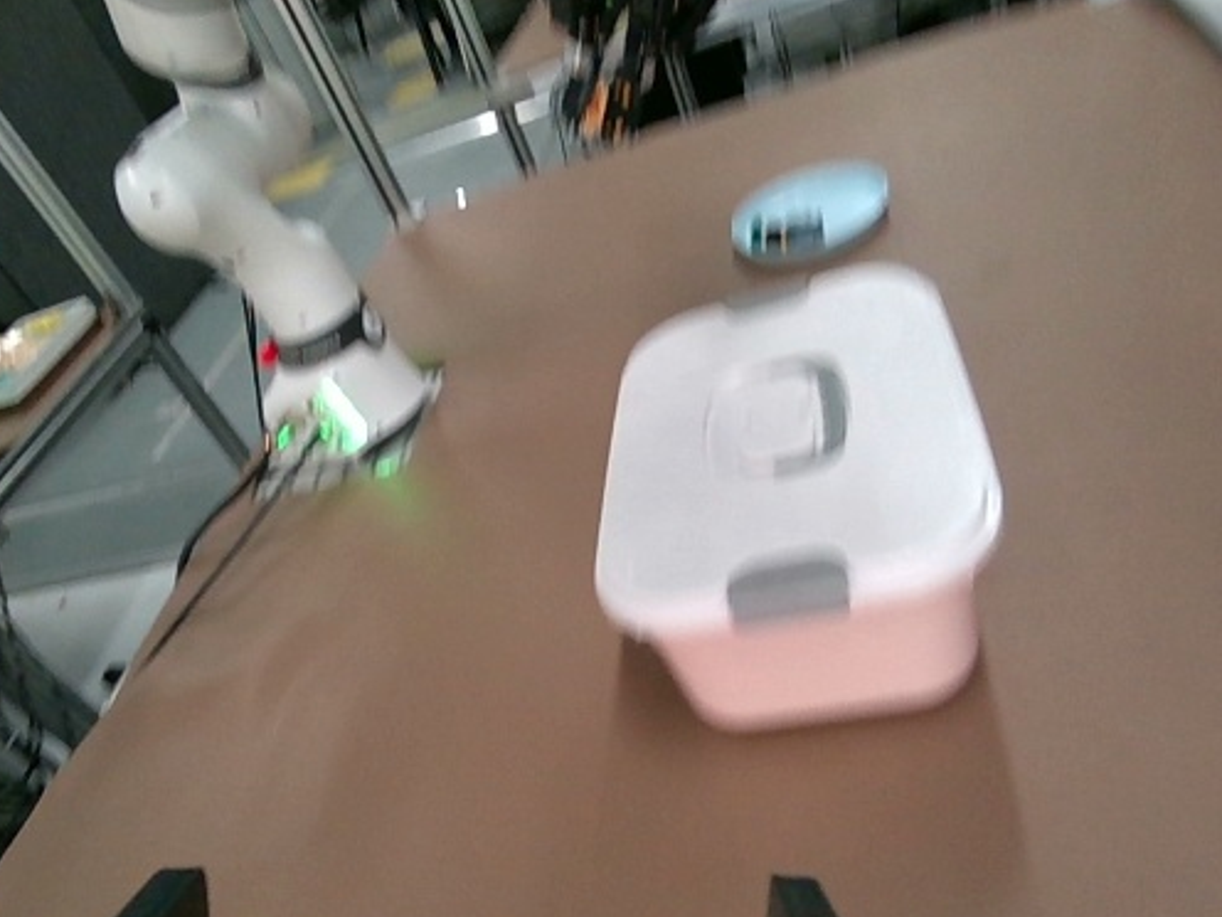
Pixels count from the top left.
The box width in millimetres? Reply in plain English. I'd say 223 millimeters.
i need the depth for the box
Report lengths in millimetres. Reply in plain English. Roughly 538 millimeters from the viewpoint.
